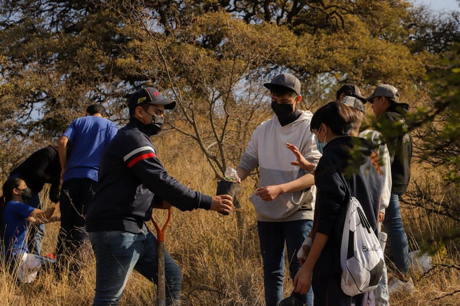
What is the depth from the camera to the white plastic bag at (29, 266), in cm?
496.5
